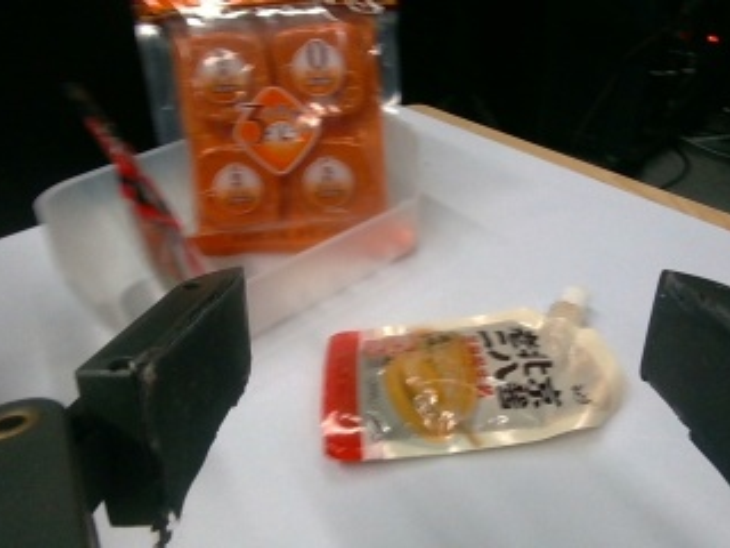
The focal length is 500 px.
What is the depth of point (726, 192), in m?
1.515
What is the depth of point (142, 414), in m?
0.065
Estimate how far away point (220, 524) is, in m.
0.236
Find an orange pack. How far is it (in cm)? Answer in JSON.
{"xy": [277, 62], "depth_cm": 34.5}
